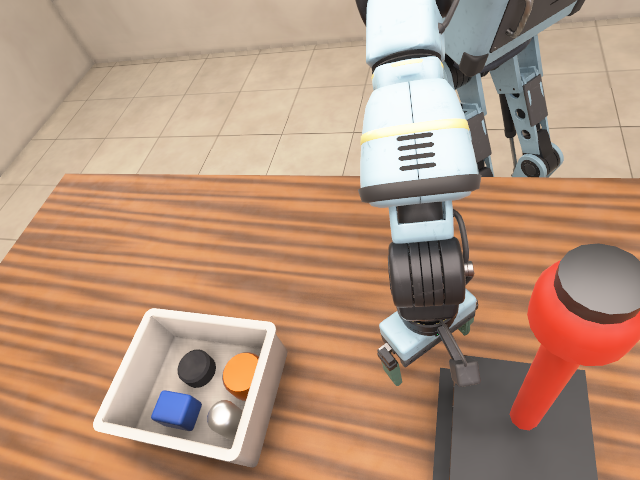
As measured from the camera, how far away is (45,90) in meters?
3.020

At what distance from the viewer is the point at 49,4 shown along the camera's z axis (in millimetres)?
3015

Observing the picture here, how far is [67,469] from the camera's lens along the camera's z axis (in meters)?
0.683

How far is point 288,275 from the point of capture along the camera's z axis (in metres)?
0.807

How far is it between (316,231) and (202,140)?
1.878 m

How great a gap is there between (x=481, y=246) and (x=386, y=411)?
1.061ft

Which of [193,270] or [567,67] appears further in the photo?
[567,67]

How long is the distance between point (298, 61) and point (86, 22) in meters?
1.608

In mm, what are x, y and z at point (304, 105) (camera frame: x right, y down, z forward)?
(-89, -770, 2502)

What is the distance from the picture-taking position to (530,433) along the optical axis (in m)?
0.471

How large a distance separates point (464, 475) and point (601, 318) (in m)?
0.313

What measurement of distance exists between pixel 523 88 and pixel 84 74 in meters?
3.286

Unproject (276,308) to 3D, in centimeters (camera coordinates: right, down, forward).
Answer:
(-7.7, 12.1, 77.1)

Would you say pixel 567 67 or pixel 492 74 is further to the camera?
pixel 567 67

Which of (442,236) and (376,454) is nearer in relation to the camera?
(442,236)

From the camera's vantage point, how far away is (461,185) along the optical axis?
1.260ft

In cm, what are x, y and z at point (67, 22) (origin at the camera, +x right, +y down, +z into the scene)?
(-181.5, -156.3, 314.3)

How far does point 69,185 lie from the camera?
1118 mm

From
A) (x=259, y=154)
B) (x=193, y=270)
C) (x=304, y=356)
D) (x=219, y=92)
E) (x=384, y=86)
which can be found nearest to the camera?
(x=384, y=86)

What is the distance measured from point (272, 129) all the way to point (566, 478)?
2231 mm

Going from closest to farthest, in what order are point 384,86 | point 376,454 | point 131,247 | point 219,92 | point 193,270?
point 384,86, point 376,454, point 193,270, point 131,247, point 219,92

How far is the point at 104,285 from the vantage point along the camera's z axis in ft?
2.925

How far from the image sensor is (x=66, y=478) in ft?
2.214
